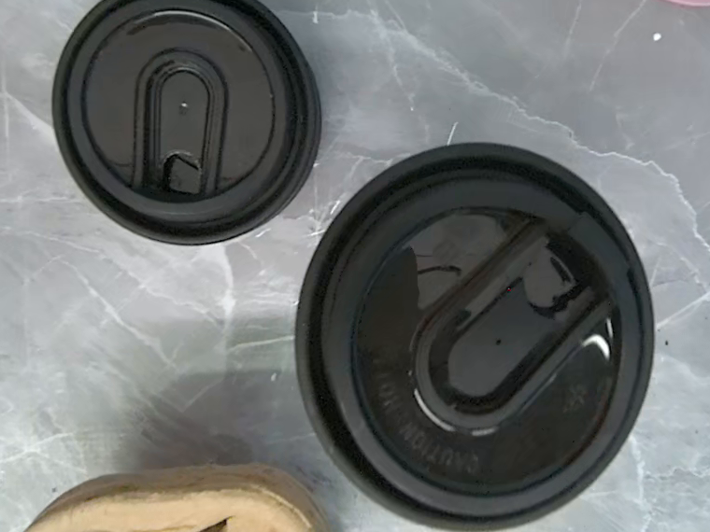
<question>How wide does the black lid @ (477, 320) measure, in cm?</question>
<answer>8.4 cm</answer>
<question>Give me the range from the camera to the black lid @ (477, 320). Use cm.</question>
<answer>14.2 cm</answer>
